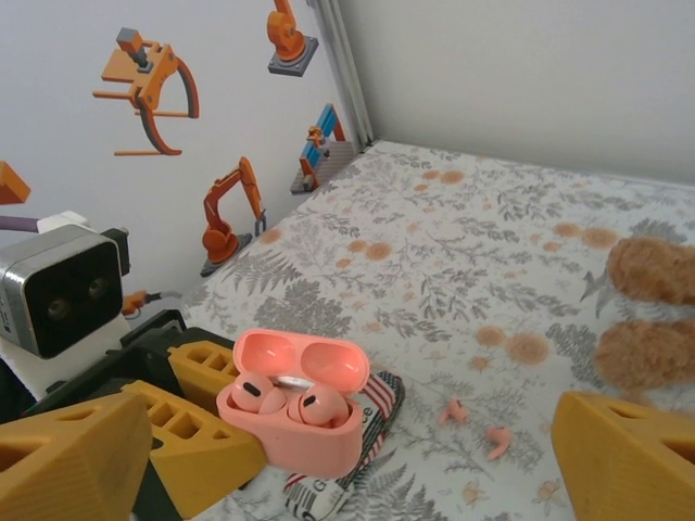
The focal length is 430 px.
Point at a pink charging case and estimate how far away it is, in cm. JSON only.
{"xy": [321, 453], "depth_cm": 15.8}
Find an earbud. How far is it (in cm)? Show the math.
Location: (254, 393)
Edges: (233, 383), (281, 406)
Apparent span = sqrt((281 - 233)^2 + (406 - 383)^2) = 53 px
Real span ≈ 2.1 cm
Depth = focal length * real span / apparent span = 430 * 2.1 / 53 = 17.0 cm
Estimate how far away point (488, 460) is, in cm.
38.7
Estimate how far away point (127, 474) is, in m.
0.087
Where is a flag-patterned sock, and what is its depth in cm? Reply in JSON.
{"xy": [315, 498], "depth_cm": 37.6}
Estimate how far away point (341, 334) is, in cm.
54.9
